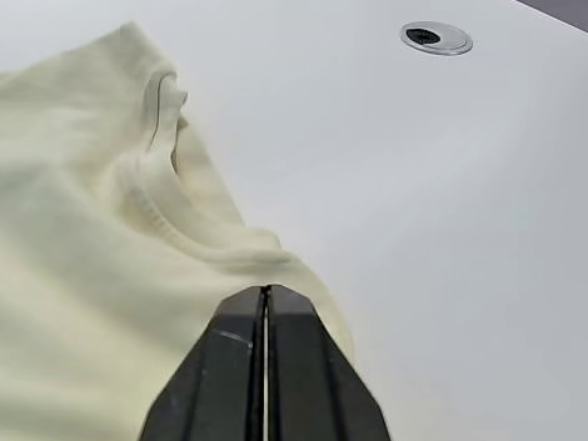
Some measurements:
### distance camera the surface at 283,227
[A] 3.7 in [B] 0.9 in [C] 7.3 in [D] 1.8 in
[C] 7.3 in

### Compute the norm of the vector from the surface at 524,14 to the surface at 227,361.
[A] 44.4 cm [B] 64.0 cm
[A] 44.4 cm

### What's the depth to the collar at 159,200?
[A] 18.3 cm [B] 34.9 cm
[A] 18.3 cm

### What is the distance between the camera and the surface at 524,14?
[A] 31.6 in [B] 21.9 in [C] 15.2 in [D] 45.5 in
[C] 15.2 in

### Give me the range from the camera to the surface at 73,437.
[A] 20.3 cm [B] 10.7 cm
[B] 10.7 cm

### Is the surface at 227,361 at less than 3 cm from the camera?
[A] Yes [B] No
[B] No

